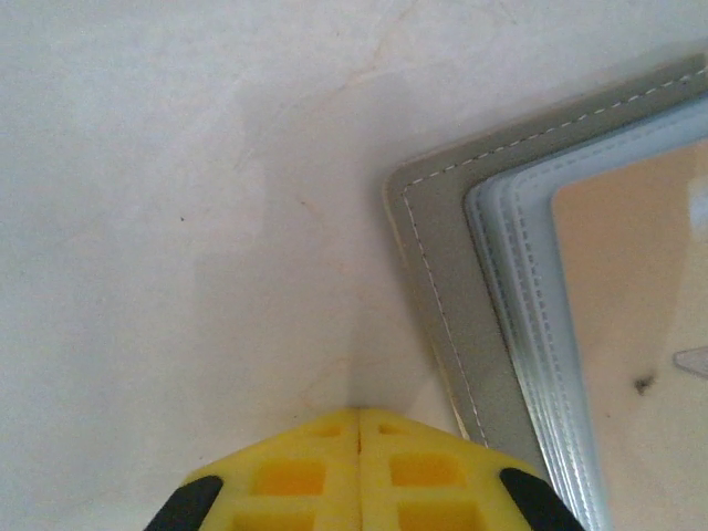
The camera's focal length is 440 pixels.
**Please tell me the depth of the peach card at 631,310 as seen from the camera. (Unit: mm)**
73 millimeters

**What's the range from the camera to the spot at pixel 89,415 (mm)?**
82 millimeters

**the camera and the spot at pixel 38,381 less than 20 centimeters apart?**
yes

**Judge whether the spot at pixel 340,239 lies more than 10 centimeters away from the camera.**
no

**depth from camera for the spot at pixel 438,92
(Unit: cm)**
6.9 centimeters

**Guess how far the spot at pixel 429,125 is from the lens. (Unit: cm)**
7.0 centimeters

